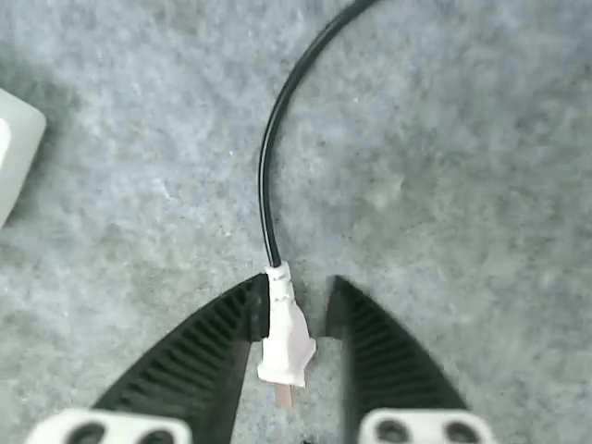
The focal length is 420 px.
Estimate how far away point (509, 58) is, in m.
0.122
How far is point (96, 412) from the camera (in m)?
0.074
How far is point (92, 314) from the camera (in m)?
0.159
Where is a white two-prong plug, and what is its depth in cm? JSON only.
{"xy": [284, 336], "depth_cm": 14.4}
